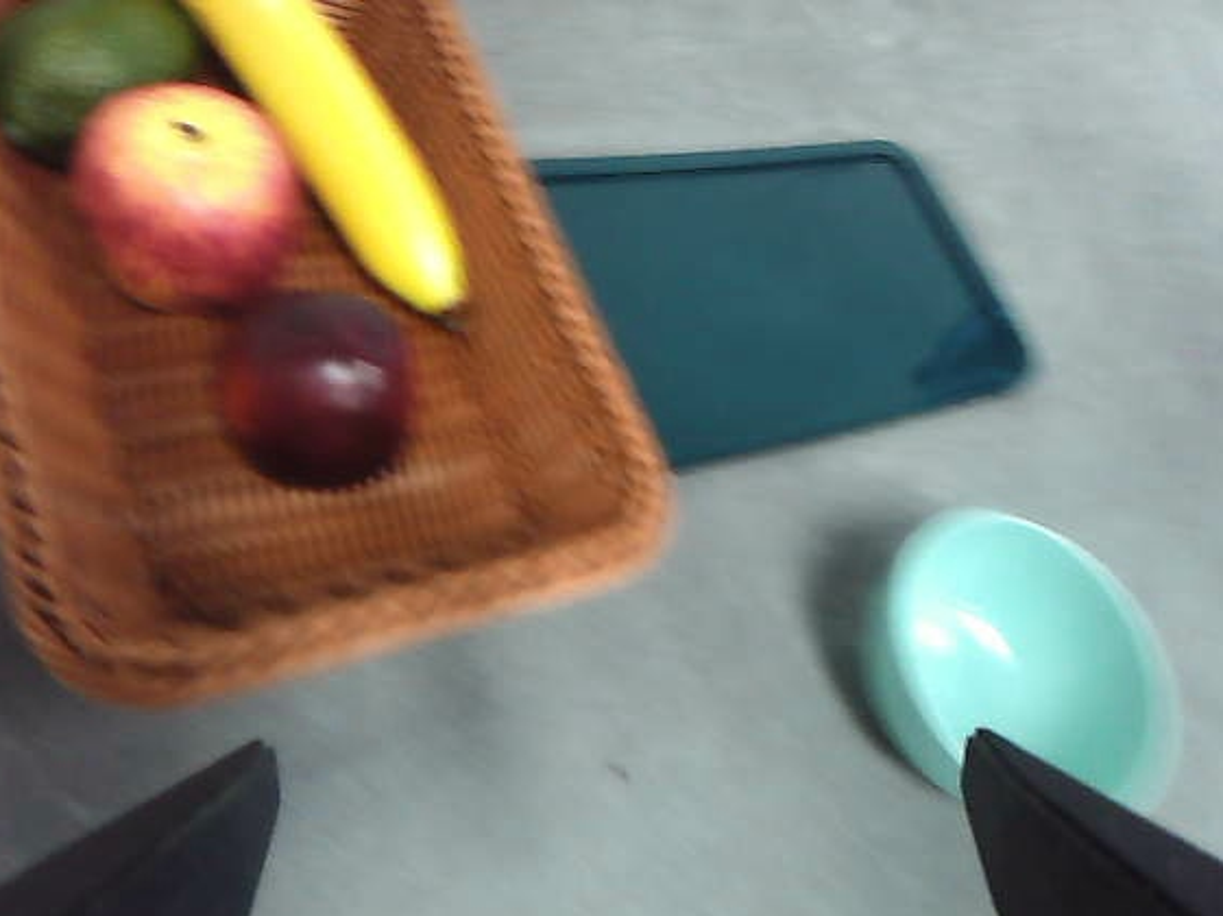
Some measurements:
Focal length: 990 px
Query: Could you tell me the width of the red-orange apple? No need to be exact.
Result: 7 cm, roughly.
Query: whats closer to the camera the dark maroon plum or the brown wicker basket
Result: The dark maroon plum, it seems.
